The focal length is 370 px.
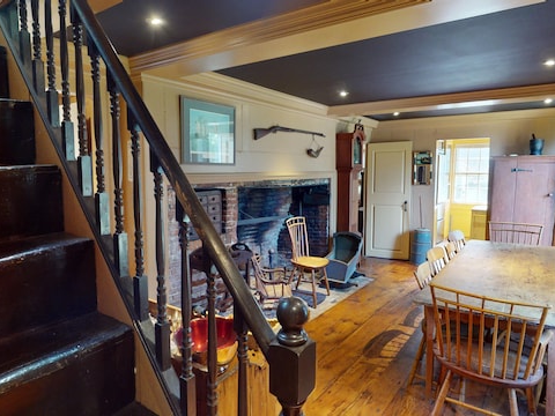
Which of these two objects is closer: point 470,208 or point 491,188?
point 491,188

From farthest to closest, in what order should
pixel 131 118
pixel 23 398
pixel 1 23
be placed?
pixel 1 23, pixel 131 118, pixel 23 398

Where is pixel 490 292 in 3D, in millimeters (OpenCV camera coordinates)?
(1393, 556, 2426)

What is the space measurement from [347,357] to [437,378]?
2.28ft

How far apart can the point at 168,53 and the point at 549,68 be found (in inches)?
130

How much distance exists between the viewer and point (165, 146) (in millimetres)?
1020

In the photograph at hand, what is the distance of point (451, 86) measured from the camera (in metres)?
3.99

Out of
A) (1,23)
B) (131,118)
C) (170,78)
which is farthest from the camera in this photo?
(170,78)

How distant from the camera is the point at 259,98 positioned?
407cm

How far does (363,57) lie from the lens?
2936mm

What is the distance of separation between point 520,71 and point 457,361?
273 cm

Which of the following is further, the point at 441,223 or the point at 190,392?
the point at 441,223

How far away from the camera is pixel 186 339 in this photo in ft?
3.25

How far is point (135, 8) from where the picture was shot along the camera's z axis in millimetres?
2036

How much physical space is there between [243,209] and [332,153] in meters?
1.89

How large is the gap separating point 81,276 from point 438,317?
76.4 inches

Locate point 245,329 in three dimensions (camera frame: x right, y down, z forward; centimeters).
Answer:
(-7, 29, 86)

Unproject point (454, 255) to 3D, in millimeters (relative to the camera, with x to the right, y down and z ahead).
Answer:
(1700, 460, 3551)

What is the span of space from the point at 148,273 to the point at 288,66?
84.1 inches

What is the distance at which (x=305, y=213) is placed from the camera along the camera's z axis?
18.5 ft

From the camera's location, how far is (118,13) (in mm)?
2090

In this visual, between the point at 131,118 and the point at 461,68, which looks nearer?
the point at 131,118

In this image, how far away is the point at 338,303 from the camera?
436 centimetres
